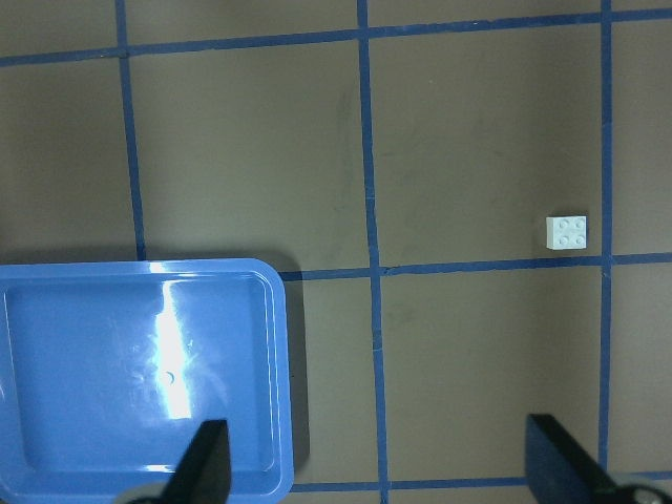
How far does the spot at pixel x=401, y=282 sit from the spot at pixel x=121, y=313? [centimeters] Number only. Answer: 30.1
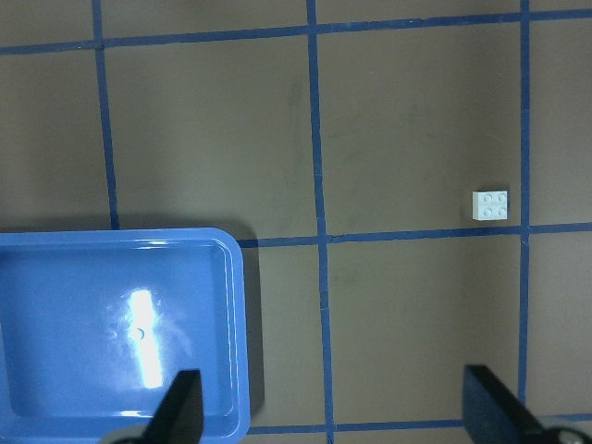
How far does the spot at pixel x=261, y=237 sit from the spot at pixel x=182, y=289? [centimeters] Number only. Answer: 11.5
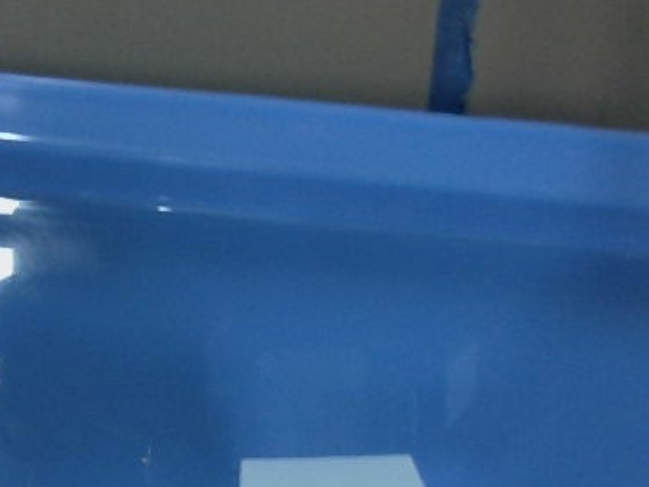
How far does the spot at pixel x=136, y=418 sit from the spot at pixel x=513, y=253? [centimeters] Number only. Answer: 9.6
